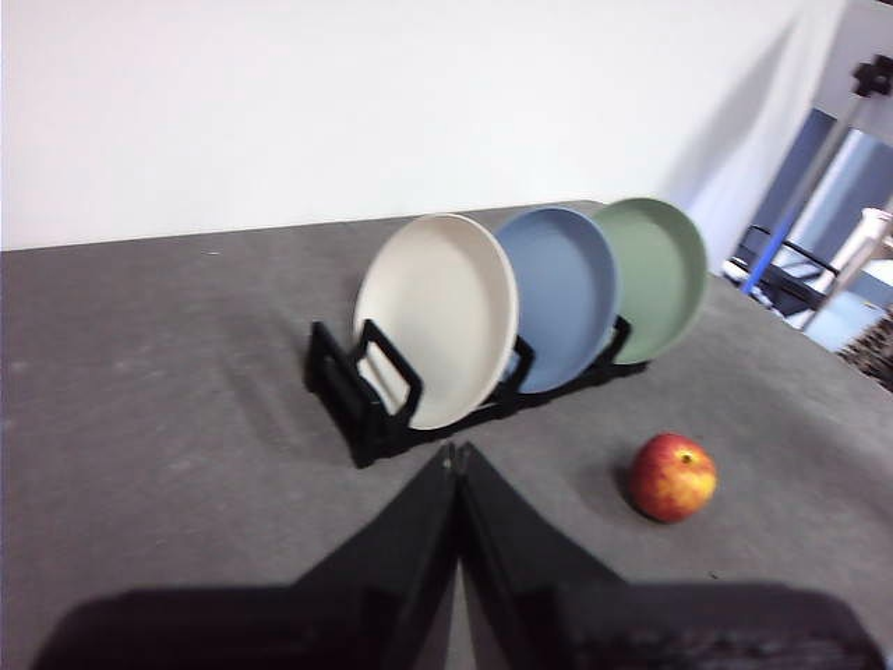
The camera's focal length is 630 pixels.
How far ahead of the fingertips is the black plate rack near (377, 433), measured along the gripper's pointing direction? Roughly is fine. Something like 38 cm.
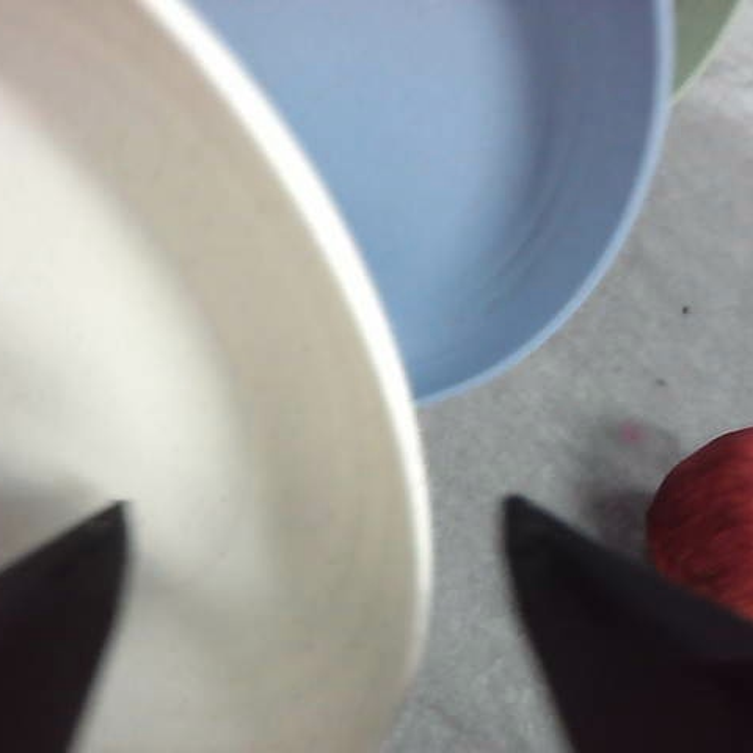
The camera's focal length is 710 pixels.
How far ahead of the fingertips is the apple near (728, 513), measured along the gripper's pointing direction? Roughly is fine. Something like 9 cm.
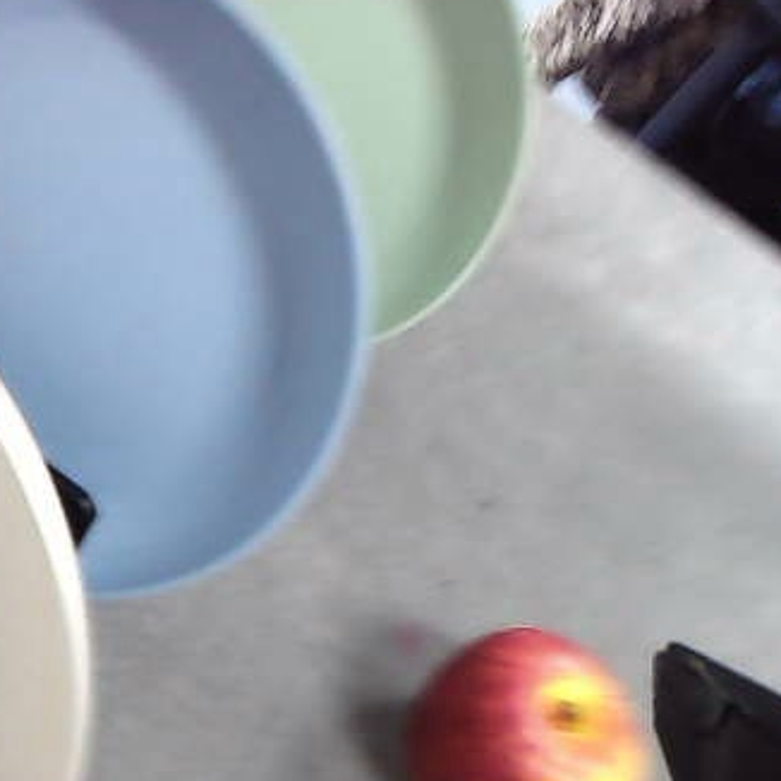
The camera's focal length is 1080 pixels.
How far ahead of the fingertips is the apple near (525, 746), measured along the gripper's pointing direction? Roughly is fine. Something like 18 cm.
